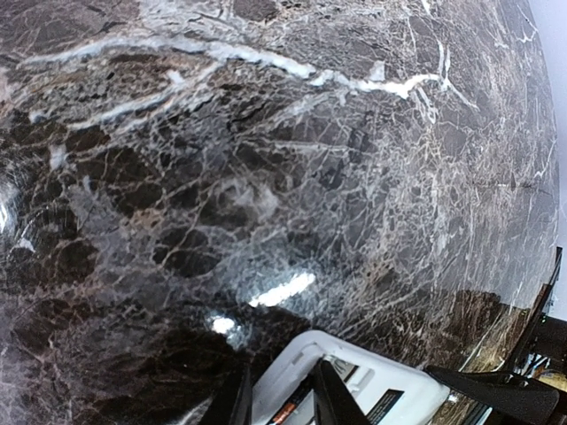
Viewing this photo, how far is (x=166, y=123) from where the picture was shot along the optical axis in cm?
7.8

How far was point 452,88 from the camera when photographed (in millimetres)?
145

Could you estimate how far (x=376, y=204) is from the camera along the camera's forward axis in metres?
0.12

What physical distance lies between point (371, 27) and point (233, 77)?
0.237 feet

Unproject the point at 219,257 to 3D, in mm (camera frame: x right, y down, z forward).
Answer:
(-17, 13, 90)

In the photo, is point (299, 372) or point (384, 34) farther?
point (384, 34)

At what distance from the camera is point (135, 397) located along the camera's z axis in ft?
0.26

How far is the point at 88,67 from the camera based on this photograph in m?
0.07

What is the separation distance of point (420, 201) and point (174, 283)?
0.377ft

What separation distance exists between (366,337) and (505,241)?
177mm

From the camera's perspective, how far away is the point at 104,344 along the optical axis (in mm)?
75

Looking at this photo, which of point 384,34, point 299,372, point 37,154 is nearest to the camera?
point 37,154

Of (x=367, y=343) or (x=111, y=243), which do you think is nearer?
(x=111, y=243)

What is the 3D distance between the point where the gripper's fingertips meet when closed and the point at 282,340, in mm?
15

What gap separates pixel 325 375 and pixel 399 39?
0.14 meters

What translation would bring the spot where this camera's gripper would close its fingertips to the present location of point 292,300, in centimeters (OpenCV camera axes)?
(0.3, -2.3, 1.3)

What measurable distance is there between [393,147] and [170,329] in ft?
0.37

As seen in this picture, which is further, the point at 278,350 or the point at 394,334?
the point at 394,334

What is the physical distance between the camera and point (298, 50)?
0.313ft

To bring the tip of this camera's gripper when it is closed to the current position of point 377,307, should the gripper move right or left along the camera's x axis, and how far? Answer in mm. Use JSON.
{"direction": "right", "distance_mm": 44}

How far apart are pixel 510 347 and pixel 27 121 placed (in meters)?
0.47

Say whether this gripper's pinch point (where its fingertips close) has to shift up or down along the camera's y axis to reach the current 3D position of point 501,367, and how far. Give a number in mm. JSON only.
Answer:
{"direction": "down", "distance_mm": 139}

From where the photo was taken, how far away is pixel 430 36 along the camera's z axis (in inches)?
5.23

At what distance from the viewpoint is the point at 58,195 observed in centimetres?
6.6

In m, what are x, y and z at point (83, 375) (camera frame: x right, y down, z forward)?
(-0.059, 0.050, 0.072)

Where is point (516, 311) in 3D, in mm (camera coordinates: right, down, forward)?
(275, 112, 261)

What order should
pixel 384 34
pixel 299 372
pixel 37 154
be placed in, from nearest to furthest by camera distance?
pixel 37 154 → pixel 299 372 → pixel 384 34
